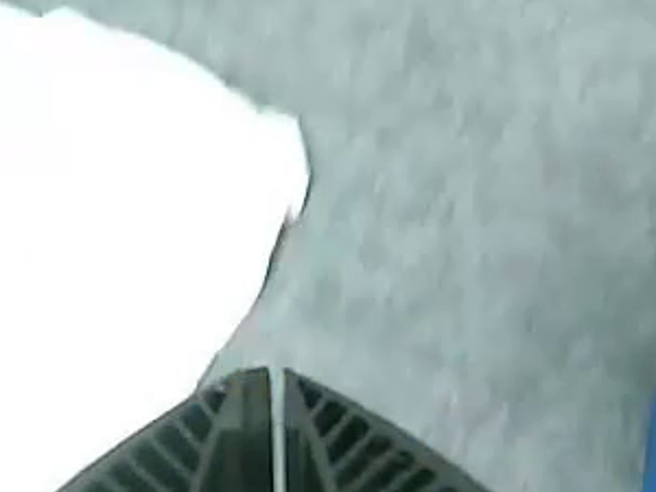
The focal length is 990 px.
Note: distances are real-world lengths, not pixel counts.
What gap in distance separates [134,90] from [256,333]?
9.5 cm

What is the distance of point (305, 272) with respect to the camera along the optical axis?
33.5 centimetres

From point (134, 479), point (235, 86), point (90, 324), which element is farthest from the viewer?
point (235, 86)

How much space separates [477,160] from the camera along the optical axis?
342 mm

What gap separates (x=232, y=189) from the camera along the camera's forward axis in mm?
333

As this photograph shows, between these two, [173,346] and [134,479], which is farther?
[173,346]

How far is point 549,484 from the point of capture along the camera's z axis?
313 millimetres

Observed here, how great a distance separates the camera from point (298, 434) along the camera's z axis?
0.121 meters

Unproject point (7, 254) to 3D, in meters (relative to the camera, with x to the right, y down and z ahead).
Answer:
(-0.104, 0.003, 0.319)

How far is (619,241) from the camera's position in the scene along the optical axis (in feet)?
1.089

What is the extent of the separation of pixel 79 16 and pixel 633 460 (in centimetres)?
24.8

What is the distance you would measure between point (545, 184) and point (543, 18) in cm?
6.3

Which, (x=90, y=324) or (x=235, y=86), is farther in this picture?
(x=235, y=86)

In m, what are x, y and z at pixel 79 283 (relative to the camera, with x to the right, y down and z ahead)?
(-0.081, 0.012, 0.322)

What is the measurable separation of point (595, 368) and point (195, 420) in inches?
8.88

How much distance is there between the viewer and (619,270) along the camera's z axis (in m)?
0.329

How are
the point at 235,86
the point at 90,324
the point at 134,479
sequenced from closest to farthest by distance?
the point at 134,479 < the point at 90,324 < the point at 235,86

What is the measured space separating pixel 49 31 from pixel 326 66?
0.324 ft

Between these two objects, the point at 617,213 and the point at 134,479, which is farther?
the point at 617,213

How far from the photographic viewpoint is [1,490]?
0.309 meters

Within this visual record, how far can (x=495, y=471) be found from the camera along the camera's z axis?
1.035 ft

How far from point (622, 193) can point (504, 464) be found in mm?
100

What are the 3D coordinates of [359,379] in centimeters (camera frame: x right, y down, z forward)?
(1.0, 4.4, 32.5)
